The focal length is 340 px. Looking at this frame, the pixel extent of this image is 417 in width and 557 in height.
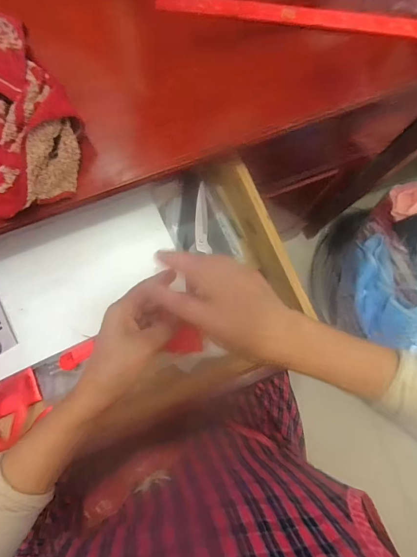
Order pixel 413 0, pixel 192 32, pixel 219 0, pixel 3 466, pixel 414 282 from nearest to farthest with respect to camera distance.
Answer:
1. pixel 3 466
2. pixel 219 0
3. pixel 413 0
4. pixel 192 32
5. pixel 414 282

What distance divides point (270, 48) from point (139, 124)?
0.964ft

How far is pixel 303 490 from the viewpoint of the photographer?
0.872 feet

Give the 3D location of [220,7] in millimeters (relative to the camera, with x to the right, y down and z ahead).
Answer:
(12, -333, 403)

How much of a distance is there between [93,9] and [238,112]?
1.121ft

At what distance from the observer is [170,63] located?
626mm

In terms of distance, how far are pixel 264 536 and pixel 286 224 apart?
907 mm

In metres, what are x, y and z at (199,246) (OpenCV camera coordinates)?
(-0.012, -0.037, 0.368)

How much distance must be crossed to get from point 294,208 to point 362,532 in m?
0.853

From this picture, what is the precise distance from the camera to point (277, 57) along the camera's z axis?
0.639 metres

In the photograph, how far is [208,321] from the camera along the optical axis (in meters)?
0.287

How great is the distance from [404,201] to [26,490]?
2.779ft

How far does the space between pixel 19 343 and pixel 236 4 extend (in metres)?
0.504

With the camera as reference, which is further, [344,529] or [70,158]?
[70,158]

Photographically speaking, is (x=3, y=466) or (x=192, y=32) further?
(x=192, y=32)

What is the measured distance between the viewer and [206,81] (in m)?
0.674

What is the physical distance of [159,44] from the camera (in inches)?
23.22

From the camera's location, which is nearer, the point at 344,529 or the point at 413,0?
the point at 344,529

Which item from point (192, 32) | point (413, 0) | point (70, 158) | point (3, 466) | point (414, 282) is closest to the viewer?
point (3, 466)

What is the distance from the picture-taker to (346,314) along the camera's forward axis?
85.3 cm

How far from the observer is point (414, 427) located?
0.308 metres

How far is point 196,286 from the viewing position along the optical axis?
28.7cm

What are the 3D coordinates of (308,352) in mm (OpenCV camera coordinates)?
(84, 63, 304)
